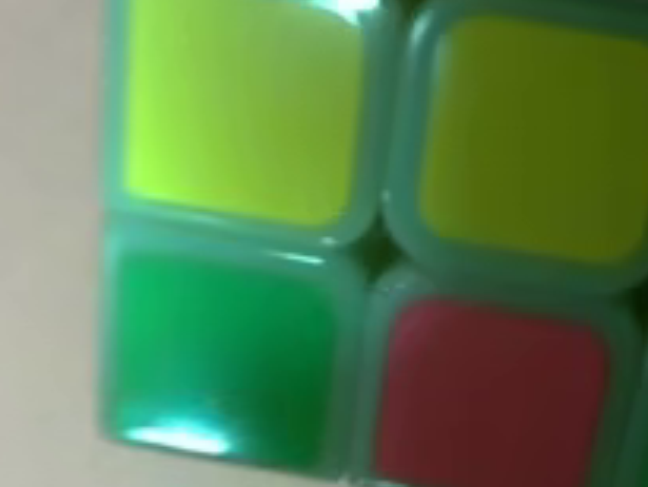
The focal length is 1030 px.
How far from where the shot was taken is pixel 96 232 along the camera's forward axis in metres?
0.138

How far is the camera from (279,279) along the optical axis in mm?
70

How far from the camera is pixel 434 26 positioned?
62mm

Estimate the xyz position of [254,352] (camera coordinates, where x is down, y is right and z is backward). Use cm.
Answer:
(0.8, -0.4, -7.2)

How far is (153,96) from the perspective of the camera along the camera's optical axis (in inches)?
2.65

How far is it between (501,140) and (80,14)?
7.9 cm

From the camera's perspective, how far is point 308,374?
7.2 centimetres

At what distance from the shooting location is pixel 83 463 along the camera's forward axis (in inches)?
5.97

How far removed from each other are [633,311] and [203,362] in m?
0.030

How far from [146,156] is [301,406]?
20mm

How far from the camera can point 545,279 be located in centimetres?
6.6

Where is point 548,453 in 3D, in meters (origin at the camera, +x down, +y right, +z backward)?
(0.015, 0.016, -0.070)

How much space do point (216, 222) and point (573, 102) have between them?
25 mm

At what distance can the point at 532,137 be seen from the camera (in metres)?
0.063

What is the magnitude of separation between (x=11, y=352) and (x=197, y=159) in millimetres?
89

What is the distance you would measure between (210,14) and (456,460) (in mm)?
34

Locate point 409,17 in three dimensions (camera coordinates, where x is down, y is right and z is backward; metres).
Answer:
(-0.014, 0.005, -0.062)

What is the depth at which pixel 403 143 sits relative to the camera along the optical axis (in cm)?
6.5
